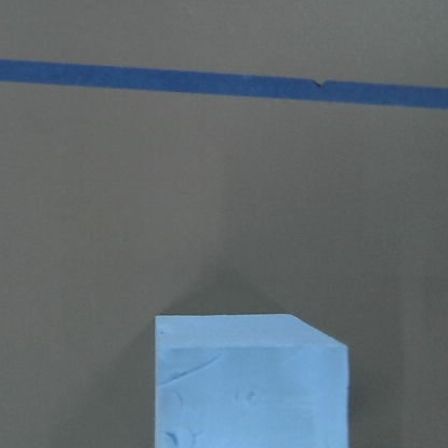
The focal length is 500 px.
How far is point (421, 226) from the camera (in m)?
0.23
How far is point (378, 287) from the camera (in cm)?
22.2
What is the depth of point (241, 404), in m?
0.15
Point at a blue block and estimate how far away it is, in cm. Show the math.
Location: (246, 380)
Edge pixels: (156, 380), (347, 380)
Apparent size = 347 - 156 = 191 px
True size ≈ 6.0 cm
Distance = focal length * true size / apparent size = 500 * 6.0 / 191 = 15.7 cm
